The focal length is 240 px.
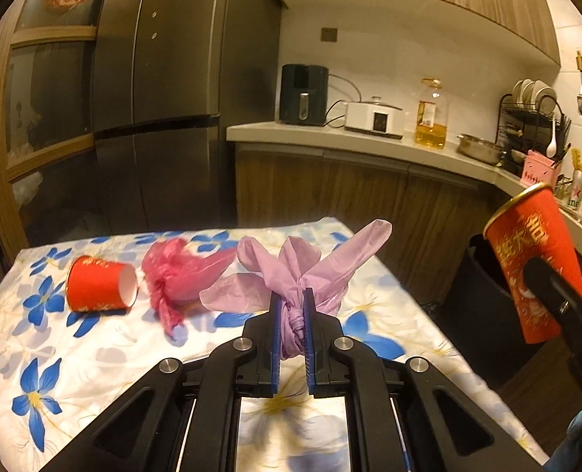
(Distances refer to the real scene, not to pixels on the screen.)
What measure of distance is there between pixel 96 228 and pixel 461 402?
1525 millimetres

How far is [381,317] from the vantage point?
0.28 m

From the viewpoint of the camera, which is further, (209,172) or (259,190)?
(259,190)

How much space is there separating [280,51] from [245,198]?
89.9cm

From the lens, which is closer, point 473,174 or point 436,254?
point 473,174

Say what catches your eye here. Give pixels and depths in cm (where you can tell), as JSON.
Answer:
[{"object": "flowered table", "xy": [39, 374]}, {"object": "lilac plastic bag", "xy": [298, 265], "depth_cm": 15.3}, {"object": "pink bag", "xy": [176, 276], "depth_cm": 22.1}]

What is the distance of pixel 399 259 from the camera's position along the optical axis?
2.897 ft

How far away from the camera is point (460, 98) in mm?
942

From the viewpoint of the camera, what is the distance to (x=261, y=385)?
0.06 meters

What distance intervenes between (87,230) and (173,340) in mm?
1299

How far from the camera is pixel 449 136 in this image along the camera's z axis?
1063 mm

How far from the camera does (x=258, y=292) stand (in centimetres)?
14.3

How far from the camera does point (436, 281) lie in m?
0.89

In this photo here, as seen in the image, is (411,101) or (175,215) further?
(411,101)

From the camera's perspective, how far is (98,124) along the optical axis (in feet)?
2.52

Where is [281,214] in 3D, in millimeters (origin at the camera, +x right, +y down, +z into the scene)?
(-34, -80, 915)

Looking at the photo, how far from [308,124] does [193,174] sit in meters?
0.54

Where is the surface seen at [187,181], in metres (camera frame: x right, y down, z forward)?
(-0.365, -0.194, 0.788)
